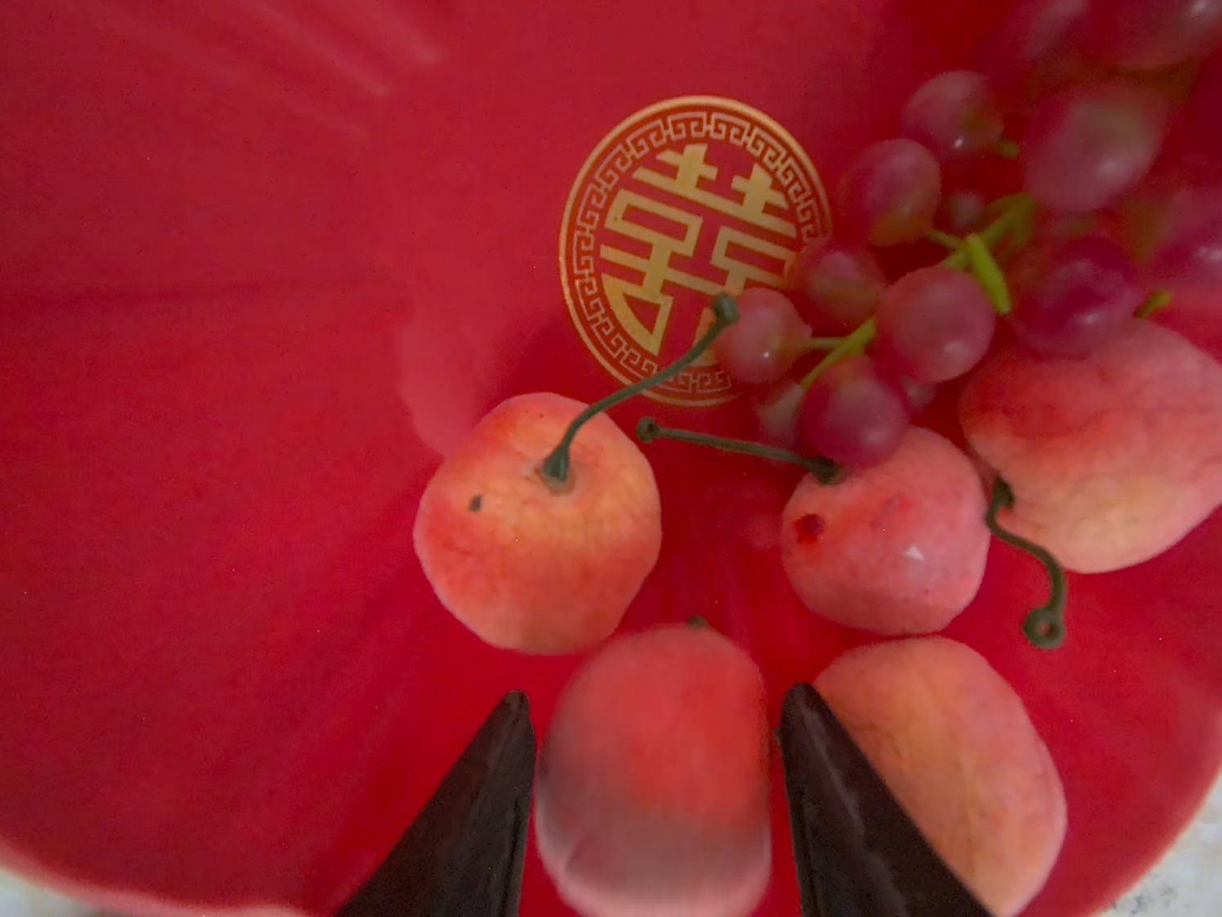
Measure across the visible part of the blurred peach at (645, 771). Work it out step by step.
Physical size ≈ 3.5 cm
Edges: (538, 771), (769, 771)
Size in the image = 769 - 538 = 231 px
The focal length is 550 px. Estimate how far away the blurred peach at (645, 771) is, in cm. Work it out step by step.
Depth = focal length × physical size / size in the image = 550 × 3.5 / 231 = 8.3 cm
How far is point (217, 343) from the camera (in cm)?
9.2
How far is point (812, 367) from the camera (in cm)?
11.1
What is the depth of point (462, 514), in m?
0.085
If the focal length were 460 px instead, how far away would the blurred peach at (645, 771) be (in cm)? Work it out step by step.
Depth = focal length × physical size / size in the image = 460 × 3.5 / 231 = 7.0 cm
